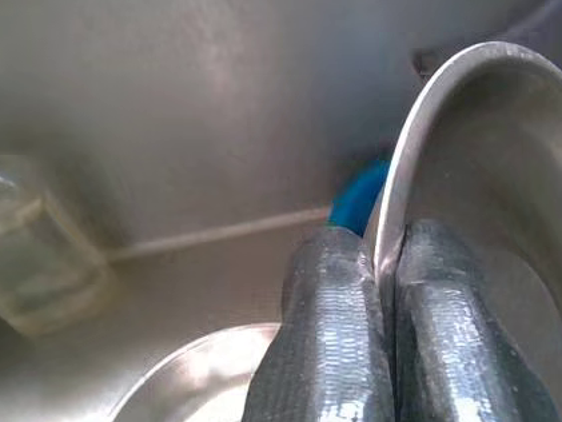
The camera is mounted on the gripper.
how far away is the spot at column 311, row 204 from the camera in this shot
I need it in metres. 0.406 metres.
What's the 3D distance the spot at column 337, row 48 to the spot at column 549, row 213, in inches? 7.5 inches.
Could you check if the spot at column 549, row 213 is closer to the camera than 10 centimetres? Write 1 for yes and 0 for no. 0
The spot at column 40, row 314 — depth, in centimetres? 38.3 centimetres.
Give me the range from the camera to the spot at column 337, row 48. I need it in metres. 0.327 metres.
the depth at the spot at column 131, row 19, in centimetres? 31.0 centimetres.
